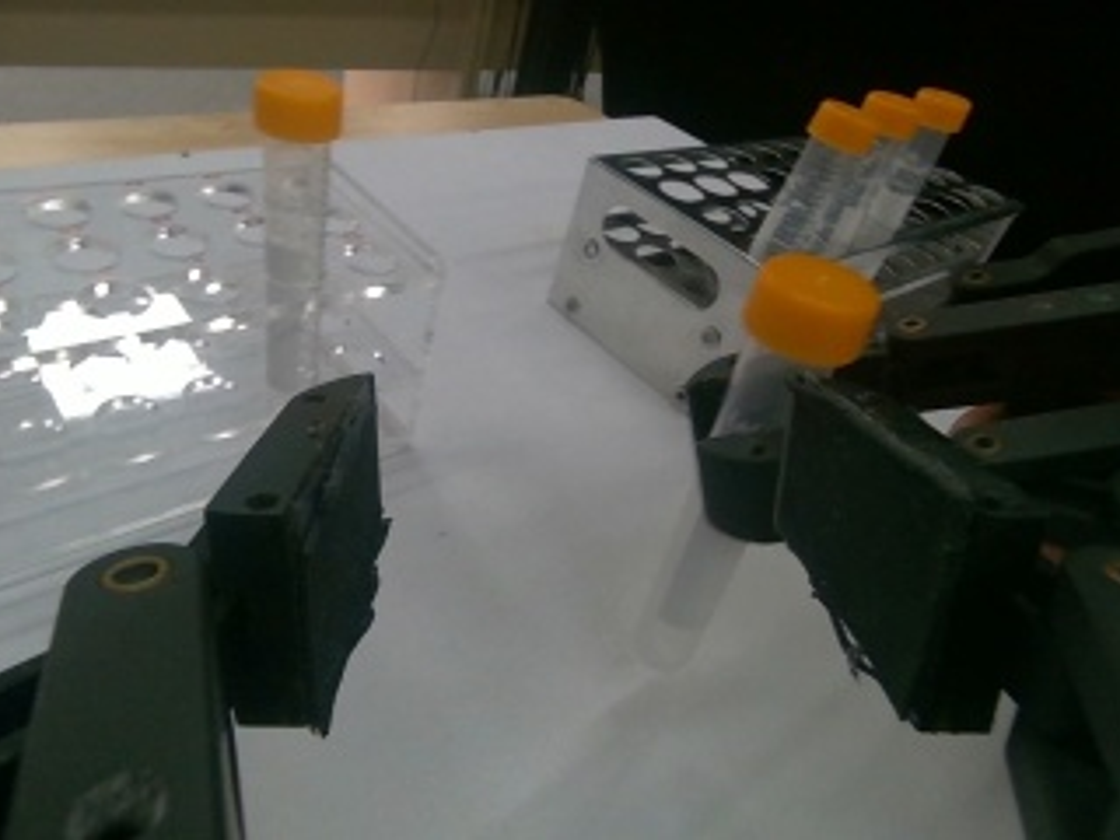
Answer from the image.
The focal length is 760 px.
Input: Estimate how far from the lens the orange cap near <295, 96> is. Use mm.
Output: roughly 174 millimeters
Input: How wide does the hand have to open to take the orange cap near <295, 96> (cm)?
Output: roughly 2 centimeters
